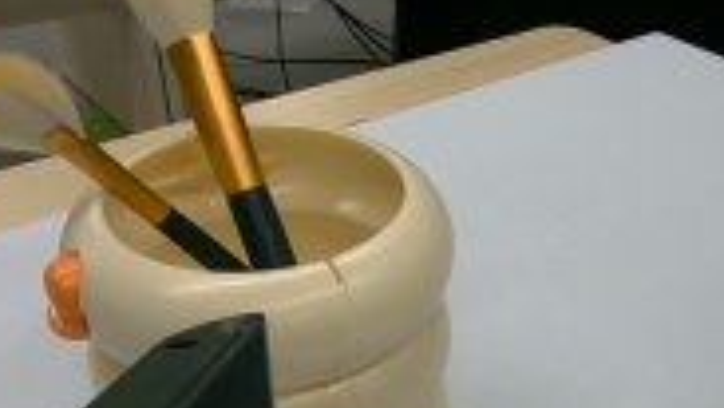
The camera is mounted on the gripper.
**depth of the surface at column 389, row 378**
Approx. 23.0 cm

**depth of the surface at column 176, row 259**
Approx. 24.8 cm

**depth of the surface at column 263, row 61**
Approx. 215.8 cm

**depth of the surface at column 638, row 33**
Approx. 126.5 cm

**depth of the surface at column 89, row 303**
Approx. 21.8 cm

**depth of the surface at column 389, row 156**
Approx. 25.6 cm

